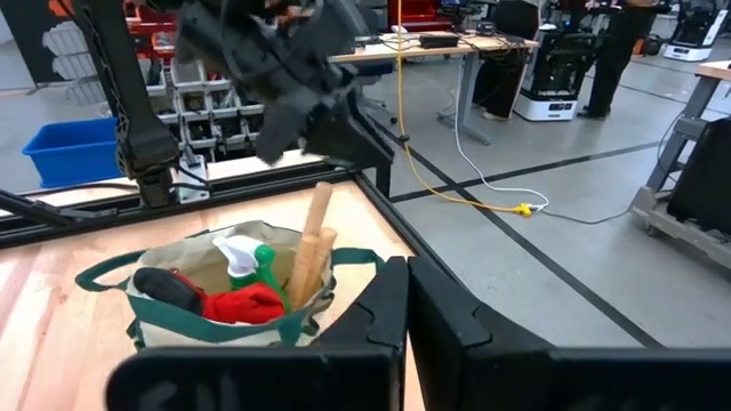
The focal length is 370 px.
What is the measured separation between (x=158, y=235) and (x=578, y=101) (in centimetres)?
424.9

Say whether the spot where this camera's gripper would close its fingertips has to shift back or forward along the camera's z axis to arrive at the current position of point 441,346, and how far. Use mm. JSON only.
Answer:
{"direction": "back", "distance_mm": 42}

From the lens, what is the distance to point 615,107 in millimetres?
3909

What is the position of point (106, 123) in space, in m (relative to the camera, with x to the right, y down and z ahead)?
(-1.608, -0.510, 2.235)

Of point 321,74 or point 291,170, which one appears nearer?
point 321,74

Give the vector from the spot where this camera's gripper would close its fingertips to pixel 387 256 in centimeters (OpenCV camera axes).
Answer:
(2.1, 6.0, 46.9)

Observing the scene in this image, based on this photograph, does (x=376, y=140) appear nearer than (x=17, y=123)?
Yes

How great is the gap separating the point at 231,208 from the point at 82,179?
1.876 meters

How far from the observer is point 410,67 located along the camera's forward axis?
5.214m

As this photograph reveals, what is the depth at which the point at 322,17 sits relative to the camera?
0.283 m

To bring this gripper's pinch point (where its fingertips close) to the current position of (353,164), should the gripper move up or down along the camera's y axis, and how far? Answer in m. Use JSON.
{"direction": "up", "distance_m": 0.057}

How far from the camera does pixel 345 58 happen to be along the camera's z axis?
219.0 cm

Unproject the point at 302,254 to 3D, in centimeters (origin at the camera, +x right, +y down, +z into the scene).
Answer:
(-6.3, 4.5, 35.1)

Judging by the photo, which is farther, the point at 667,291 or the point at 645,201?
the point at 645,201

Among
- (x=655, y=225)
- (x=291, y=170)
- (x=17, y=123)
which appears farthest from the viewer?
(x=17, y=123)

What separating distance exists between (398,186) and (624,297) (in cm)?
137.1

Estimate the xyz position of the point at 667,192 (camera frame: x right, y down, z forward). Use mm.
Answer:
(1727, -82, 2088)

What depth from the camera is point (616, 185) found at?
251.2 centimetres

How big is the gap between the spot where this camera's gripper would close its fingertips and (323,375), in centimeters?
7.7

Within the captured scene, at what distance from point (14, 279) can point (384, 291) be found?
2.209 ft

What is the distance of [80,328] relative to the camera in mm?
450

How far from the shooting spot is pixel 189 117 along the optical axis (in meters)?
2.055

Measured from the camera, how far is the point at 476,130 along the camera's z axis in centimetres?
316.5

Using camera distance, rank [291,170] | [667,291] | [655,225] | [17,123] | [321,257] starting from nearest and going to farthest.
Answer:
[321,257] < [291,170] < [667,291] < [655,225] < [17,123]

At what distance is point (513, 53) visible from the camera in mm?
3088

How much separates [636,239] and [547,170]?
0.821 m

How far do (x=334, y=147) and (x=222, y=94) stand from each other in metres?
2.054
